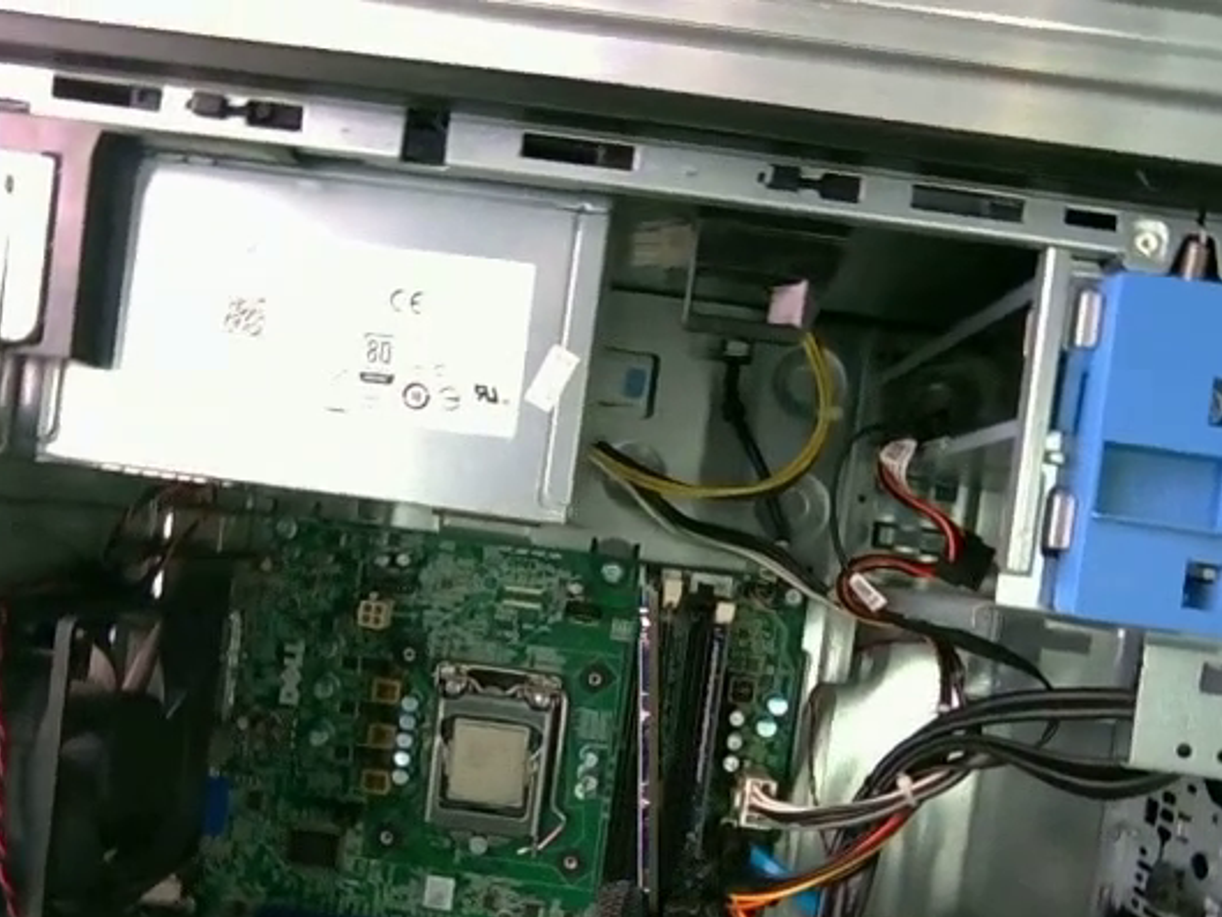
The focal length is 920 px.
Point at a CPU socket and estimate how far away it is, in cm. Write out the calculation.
Position in the image: (497, 721)
Opposite edges: (487, 835), (503, 670)
Size in the image = √((503 − 487)² + (835 − 670)²) = 166 px
Real size ≈ 6.6 cm
Distance = focal length × real size ÷ size in the image = 920 × 6.6 ÷ 166 = 36.6 cm
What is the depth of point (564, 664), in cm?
36.7
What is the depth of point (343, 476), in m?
0.224
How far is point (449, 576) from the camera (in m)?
0.367
